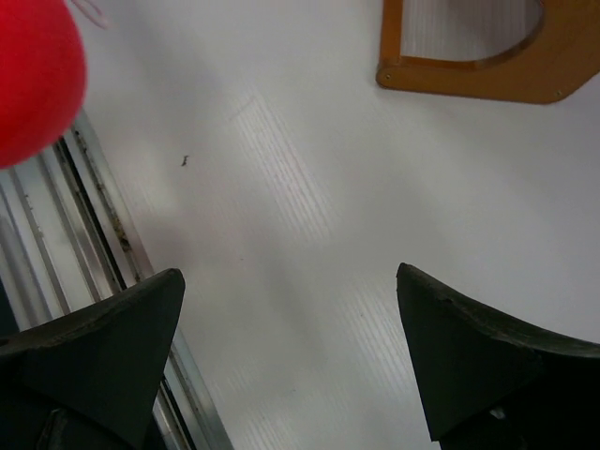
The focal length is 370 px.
In the real scene, the spot at (510, 433) and the spot at (348, 225) are separated by 11.2 inches, point to point.
Ranking the spot at (348, 225) and the spot at (510, 433) by depth, the farther comes out as the spot at (348, 225).
From where the picture was taken, the spot at (108, 97) is about 15.2 inches away.
